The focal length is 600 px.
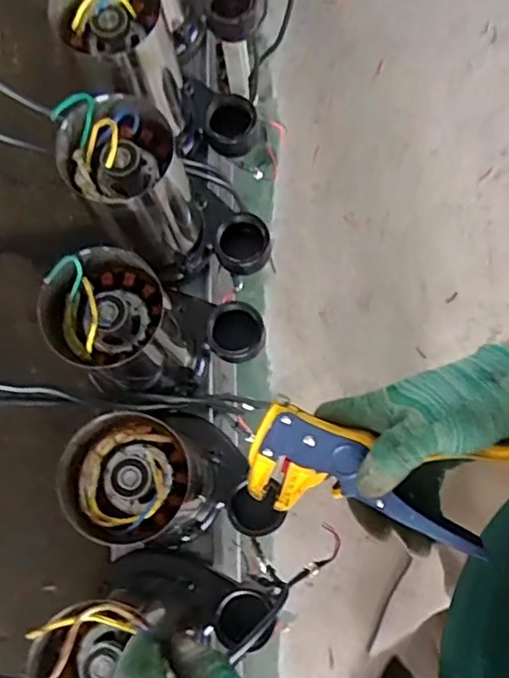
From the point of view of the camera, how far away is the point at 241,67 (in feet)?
4.072

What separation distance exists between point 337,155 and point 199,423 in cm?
109.2

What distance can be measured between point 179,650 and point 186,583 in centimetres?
18.6

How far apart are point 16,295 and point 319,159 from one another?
3.342 ft

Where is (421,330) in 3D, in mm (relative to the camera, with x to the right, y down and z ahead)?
(393, -19, 1398)

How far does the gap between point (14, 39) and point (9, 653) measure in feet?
2.143

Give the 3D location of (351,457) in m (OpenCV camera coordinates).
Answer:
(0.063, 0.077, 0.380)

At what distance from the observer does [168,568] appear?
1.749 feet

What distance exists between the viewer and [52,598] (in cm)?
56.6

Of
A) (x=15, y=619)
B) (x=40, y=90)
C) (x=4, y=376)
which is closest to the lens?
(x=15, y=619)

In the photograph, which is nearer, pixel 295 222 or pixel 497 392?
pixel 497 392

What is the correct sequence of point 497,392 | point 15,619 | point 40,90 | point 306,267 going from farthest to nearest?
1. point 306,267
2. point 40,90
3. point 15,619
4. point 497,392

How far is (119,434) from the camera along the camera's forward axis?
453 millimetres

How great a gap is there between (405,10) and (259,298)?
81.6 centimetres

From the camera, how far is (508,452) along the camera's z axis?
367 mm

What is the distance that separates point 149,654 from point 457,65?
160.4cm

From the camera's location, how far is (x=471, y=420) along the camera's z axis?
0.336 m

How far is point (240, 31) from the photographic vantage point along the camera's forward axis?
664 mm

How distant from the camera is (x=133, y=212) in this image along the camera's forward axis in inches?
19.64

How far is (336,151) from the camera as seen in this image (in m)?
1.494

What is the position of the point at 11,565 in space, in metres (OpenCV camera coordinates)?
(-0.233, 0.218, 0.578)
